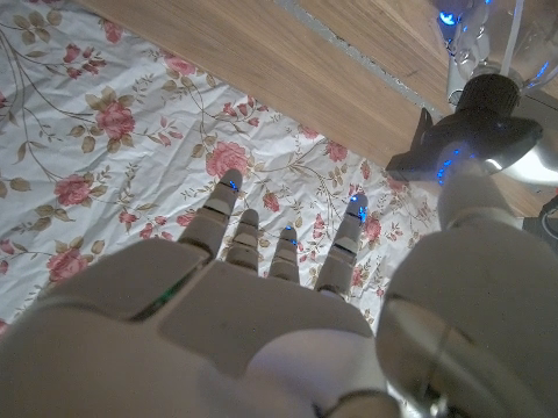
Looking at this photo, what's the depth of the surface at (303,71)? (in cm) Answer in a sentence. From the viewpoint of this photo, the surface at (303,71) is 42.8 centimeters away.
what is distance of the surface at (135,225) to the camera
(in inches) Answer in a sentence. The surface at (135,225) has a depth from the camera of 19.6 inches.
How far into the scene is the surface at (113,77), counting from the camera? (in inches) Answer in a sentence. The depth of the surface at (113,77) is 19.5 inches.
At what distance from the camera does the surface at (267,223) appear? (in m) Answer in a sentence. The distance from the camera to the surface at (267,223) is 0.572 meters.
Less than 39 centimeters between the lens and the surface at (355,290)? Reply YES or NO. NO.
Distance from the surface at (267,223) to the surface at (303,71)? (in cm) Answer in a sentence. The actual distance between the surface at (303,71) and the surface at (267,223) is close to 28.4 centimeters.
